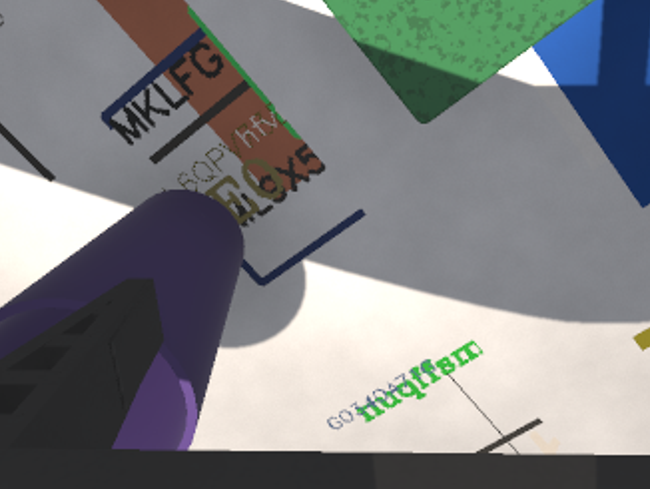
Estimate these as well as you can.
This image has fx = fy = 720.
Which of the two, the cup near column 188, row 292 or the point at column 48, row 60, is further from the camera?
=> The point at column 48, row 60.
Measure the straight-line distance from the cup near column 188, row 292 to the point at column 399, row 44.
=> Approx. 10.7 centimetres.
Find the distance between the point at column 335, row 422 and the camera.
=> Approx. 35.2 centimetres.
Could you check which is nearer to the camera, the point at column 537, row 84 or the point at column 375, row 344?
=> The point at column 537, row 84.
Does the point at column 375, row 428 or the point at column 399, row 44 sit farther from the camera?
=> The point at column 375, row 428.
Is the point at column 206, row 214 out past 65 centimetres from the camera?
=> No.
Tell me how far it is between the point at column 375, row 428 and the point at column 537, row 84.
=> Approx. 18.0 centimetres.
